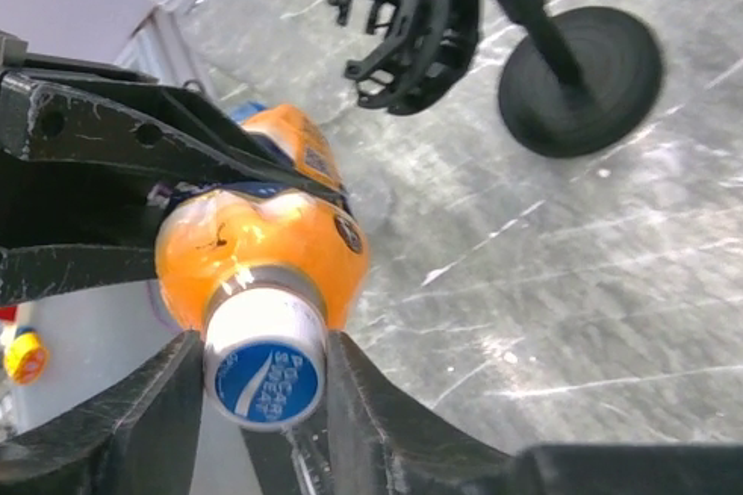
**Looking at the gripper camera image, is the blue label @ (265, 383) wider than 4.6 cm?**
no

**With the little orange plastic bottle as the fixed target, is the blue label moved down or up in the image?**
up

